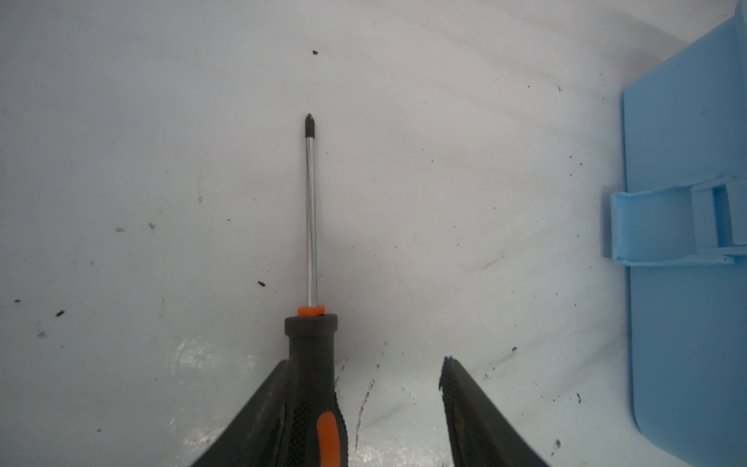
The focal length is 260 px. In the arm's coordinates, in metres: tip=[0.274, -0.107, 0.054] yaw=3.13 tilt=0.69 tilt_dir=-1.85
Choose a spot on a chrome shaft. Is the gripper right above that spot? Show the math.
Chrome shaft: at (311, 210)
Spot straight below the gripper: (348, 347)
Error right in the image ≈ -0.021 m
Error up in the image ≈ 0.069 m
Image right, in the arm's axes = (cos(yaw), sin(yaw)) = (cos(3.13), sin(3.13)) = (-1.000, 0.012)
Image up, in the arm's axes = (-sin(yaw), cos(yaw)) = (-0.012, -1.000)
Move = error right * image right + error up * image up = -0.021 * (-1.000, 0.012) + 0.069 * (-0.012, -1.000) = (0.020, -0.069) m
Target = tip + move = (0.274, -0.107) + (0.020, -0.069) = (0.294, -0.176) m
Length of the move = sqrt(0.020^2 + (-0.069)^2) = 0.072 m
Lined up (within 0.02 m)? 0.072 >= 0.02, so no
